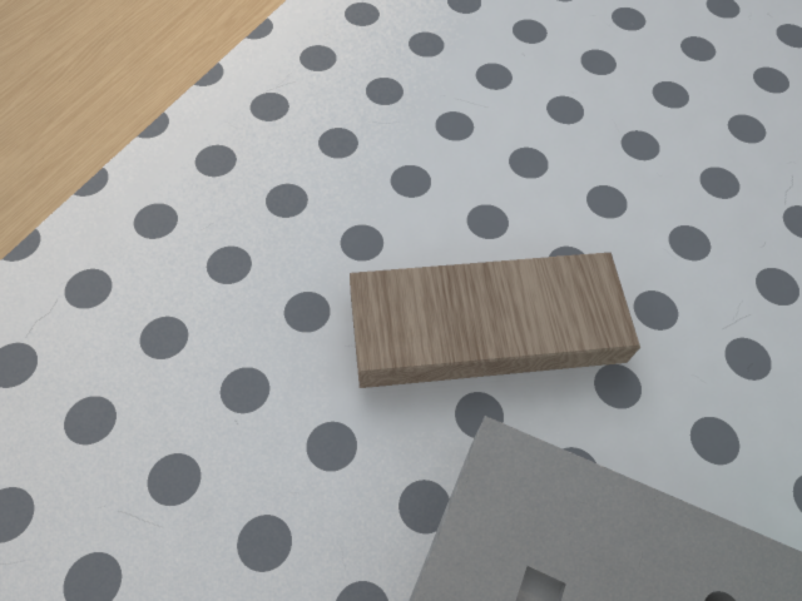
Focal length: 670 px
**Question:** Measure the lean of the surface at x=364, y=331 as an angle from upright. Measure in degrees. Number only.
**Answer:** 89

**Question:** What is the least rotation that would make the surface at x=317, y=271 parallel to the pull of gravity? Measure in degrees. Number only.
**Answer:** 90

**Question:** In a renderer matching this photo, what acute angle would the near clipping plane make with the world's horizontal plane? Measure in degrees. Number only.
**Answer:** 28

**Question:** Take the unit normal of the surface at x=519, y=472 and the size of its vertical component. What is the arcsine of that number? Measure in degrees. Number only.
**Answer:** 90

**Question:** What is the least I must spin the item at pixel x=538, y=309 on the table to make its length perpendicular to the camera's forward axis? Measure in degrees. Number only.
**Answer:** 7

